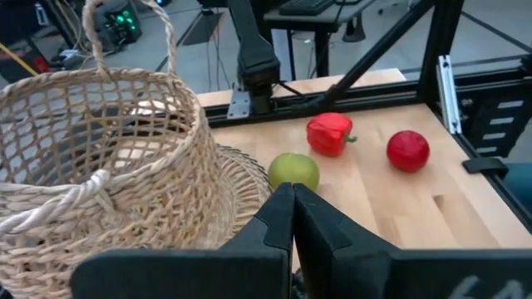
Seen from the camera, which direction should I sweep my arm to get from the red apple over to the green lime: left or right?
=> left
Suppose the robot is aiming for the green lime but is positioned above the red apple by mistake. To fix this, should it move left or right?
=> left
